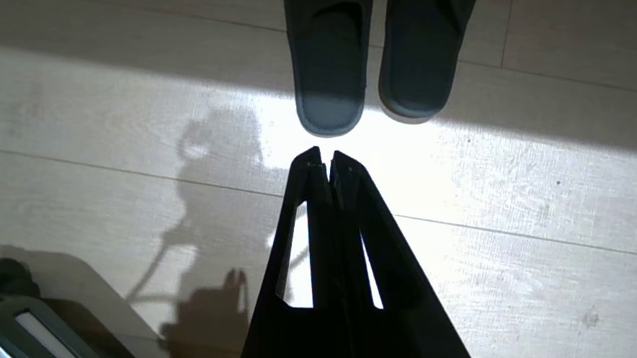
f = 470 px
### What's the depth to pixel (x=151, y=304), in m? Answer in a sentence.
It's about 0.542 m away.

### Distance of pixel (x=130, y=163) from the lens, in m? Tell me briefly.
About 0.541 m.

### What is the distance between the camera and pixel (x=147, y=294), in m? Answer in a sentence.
Its depth is about 0.542 m.

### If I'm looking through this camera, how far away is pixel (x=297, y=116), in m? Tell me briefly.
About 0.554 m from the camera.

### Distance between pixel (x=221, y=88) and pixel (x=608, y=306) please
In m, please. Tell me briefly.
0.534 m

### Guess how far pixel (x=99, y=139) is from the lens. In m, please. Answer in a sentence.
I'd estimate 0.538 m.

